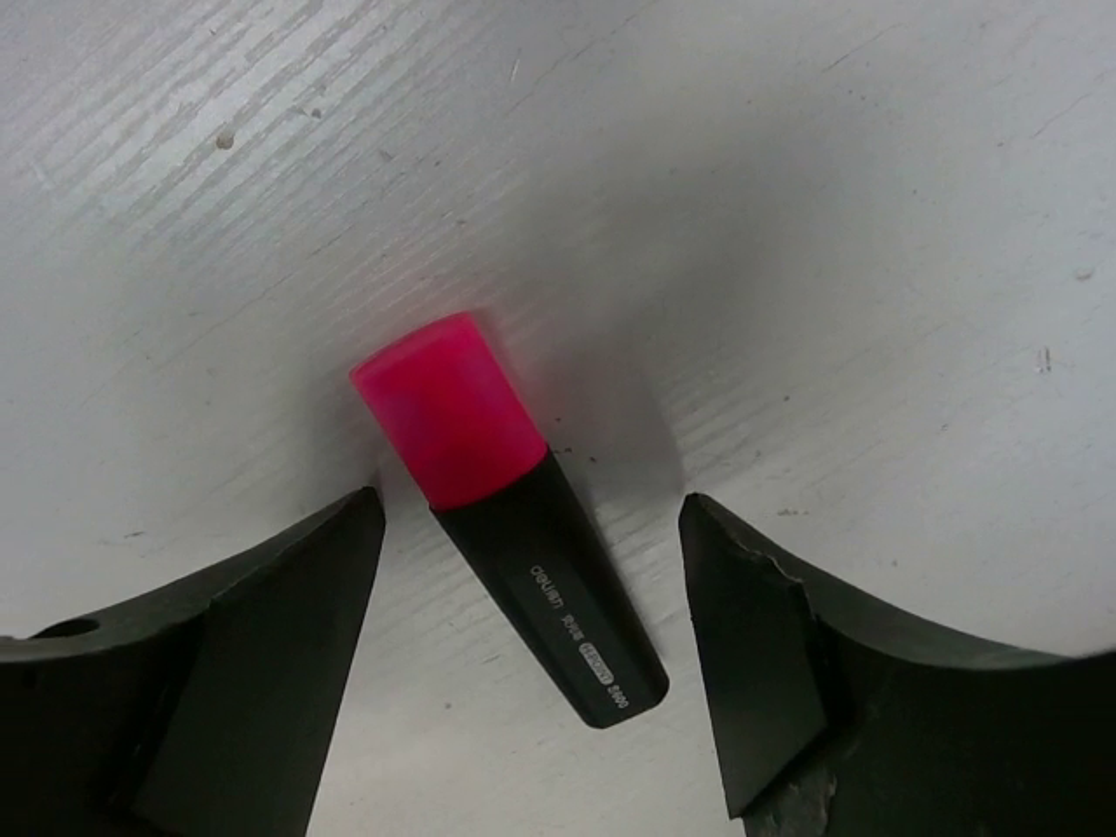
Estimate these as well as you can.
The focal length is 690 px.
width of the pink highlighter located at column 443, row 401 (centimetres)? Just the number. 2.6
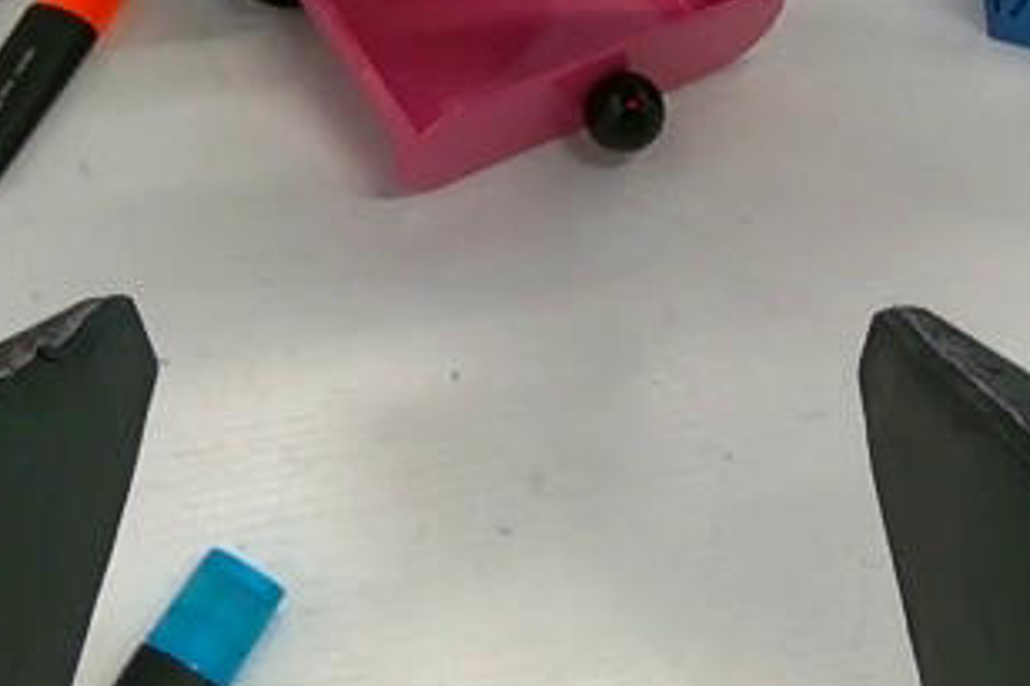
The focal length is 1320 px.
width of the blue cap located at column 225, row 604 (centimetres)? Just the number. 2.4
